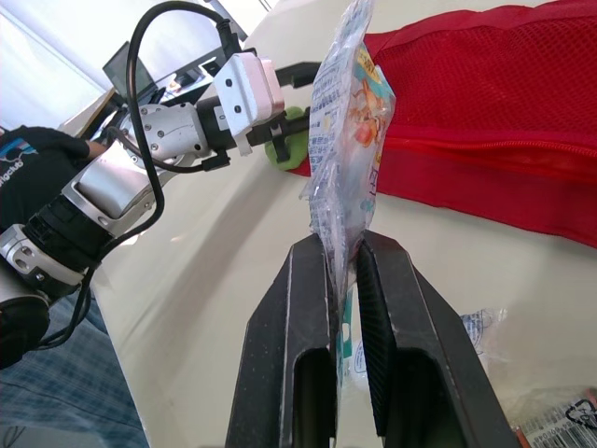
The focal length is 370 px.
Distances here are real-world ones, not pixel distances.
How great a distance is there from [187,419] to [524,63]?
0.336 m

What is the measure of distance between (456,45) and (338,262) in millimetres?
264

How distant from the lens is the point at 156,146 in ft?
0.954

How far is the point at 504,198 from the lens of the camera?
19.2 centimetres

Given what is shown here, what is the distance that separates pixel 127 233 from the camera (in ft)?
1.045

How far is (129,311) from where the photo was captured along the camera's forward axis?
40.9cm

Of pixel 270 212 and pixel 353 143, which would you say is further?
pixel 270 212

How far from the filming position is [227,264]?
0.337 meters

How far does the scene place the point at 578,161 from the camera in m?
0.171

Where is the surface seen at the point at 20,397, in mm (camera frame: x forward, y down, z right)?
(575, 279, -450)

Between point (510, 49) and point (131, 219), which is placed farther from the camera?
point (131, 219)

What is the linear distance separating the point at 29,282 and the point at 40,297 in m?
0.015

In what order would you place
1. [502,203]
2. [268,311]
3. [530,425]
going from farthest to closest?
[502,203], [530,425], [268,311]

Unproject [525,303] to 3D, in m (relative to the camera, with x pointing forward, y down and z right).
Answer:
(0.166, 0.037, 0.103)

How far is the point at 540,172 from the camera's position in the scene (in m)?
0.183

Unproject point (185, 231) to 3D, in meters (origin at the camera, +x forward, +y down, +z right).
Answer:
(0.420, 0.009, -0.134)

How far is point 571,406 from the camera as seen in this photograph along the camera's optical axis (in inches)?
5.38

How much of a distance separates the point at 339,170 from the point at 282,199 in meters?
0.255

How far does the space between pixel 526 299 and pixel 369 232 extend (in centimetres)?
12.3

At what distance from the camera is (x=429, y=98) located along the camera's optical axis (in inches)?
10.23

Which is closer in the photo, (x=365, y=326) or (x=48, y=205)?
(x=365, y=326)

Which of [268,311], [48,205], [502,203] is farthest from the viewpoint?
[48,205]

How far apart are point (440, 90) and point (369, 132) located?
201mm
